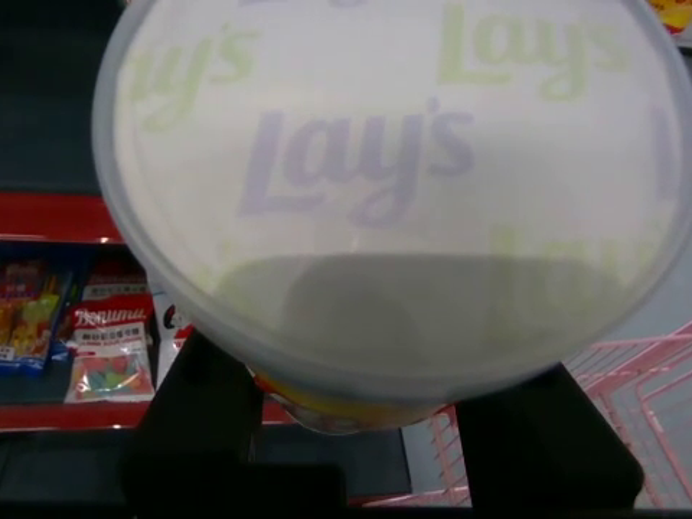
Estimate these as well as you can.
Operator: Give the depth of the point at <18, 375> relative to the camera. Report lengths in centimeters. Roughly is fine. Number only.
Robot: 68
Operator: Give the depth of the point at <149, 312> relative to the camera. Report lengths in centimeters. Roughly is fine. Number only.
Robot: 75
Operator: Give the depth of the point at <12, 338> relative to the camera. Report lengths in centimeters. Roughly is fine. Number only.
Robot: 69
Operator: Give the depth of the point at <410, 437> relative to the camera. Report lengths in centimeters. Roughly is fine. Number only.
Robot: 122
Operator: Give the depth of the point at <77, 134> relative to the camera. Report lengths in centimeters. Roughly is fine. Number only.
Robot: 44
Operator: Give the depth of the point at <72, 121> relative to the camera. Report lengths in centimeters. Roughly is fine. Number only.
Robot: 45
